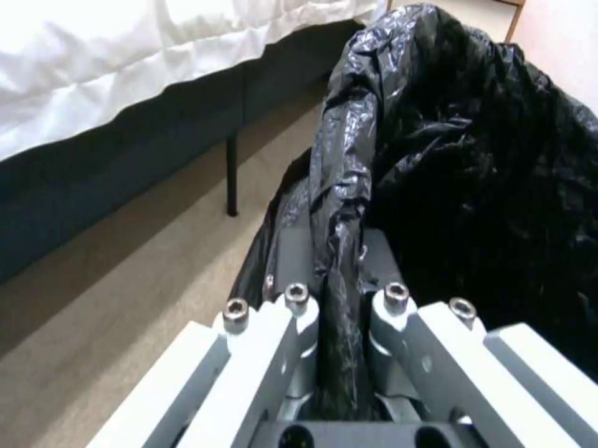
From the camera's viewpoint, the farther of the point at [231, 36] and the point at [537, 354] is the point at [231, 36].
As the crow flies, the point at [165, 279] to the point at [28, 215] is 317 mm.
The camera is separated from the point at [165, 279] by 640 mm.
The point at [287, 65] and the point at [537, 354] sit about 777 mm from each other.
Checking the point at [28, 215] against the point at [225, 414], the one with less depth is the point at [225, 414].
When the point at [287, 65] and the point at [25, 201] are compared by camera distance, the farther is the point at [287, 65].
